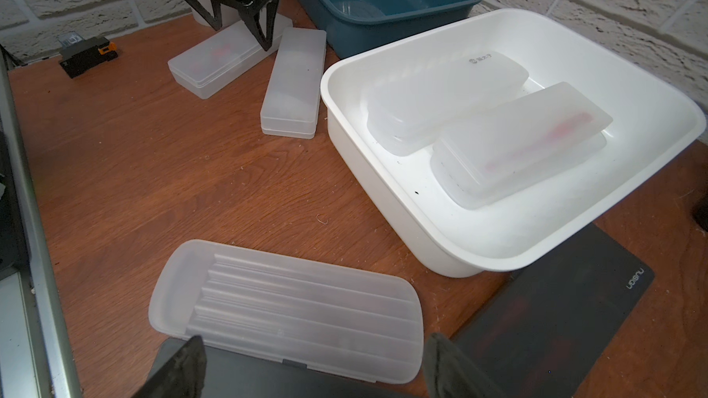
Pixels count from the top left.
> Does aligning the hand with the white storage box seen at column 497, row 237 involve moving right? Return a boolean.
True
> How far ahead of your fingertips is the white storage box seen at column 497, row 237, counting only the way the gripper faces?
Approximately 16.2 centimetres.
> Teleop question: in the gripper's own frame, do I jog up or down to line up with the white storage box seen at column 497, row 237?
Down.
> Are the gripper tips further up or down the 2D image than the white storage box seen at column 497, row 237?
Down.
